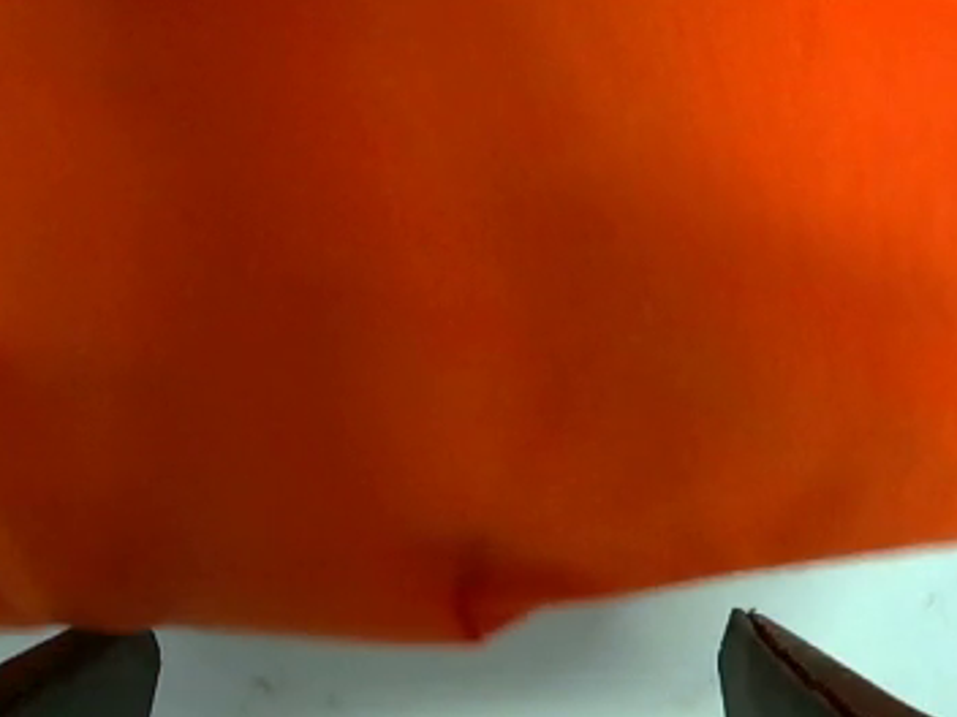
1. does the orange cloth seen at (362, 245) fall within 10cm of gripper tips
yes
